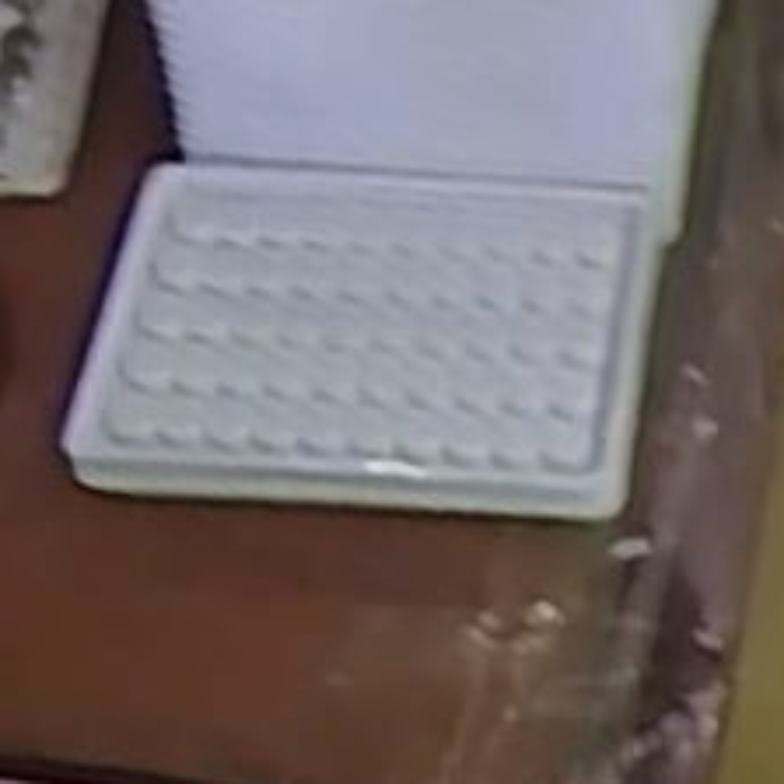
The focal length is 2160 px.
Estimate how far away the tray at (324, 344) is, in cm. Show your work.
Edge pixels: (92, 332), (646, 366)
True size ≈ 13.4 cm
Apparent size = √((646 − 92)² + (366 − 332)²) = 555 px
Distance = focal length × true size ÷ apparent size = 2160 × 13.4 ÷ 555 = 52.2 cm
